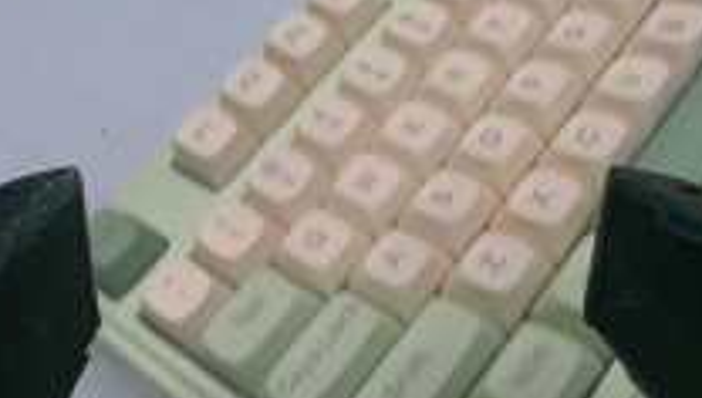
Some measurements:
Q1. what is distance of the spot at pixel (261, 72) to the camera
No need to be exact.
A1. 20 cm

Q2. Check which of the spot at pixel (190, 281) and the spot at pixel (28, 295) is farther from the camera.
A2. The spot at pixel (190, 281)

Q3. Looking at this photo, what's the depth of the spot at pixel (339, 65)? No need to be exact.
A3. 21 cm

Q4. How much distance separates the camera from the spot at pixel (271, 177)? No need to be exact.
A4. 18 cm

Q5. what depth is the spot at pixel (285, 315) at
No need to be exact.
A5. 16 cm

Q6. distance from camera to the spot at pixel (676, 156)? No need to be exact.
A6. 16 cm

